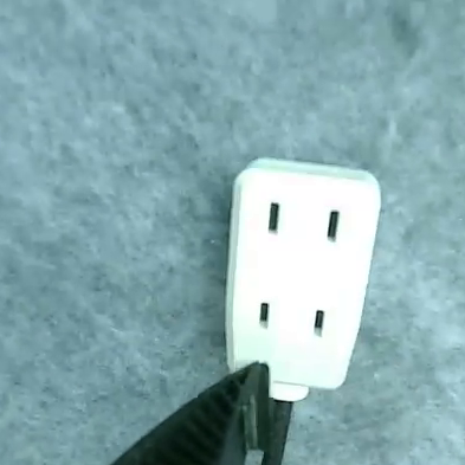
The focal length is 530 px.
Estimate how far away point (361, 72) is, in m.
0.116
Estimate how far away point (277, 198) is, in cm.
10.8
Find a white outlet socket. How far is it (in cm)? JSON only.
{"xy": [301, 275], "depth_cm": 11.3}
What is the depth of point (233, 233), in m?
0.113
